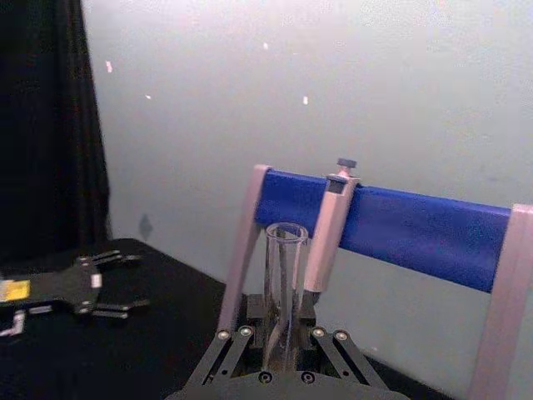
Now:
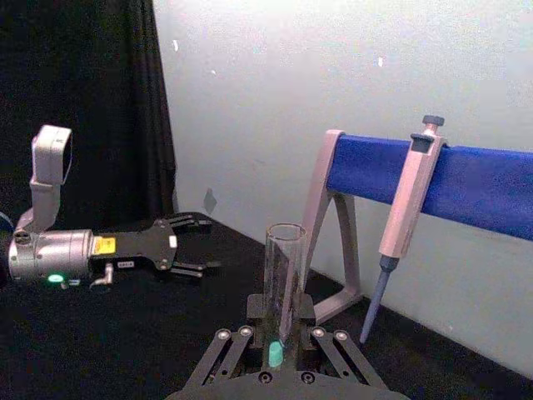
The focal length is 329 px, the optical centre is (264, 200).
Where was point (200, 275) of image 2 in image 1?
[125, 316]
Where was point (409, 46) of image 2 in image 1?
[330, 88]
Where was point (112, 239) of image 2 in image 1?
[25, 282]
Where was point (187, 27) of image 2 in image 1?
[121, 51]
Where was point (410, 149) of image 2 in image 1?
[327, 190]
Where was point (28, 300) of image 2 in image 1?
out of view
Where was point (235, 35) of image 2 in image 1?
[169, 63]
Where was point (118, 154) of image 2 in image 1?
[43, 178]
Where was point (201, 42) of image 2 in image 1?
[135, 66]
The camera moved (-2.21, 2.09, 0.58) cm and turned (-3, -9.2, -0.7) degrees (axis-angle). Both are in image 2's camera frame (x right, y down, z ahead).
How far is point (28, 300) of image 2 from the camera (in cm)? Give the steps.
Same point in image 1: out of view, so can't triangulate
Depth ≈ 51.4 cm
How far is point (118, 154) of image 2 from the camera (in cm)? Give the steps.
Same point in image 1: (43, 178)
Lens distortion: small
With the camera's turn undone = (43, 178) rotated by (3, 9.2, 0.7) degrees = (112, 161)
Disparity in y = 161 − 154 = 7 px, too small to triangulate
Depth ≈ 96.1 cm
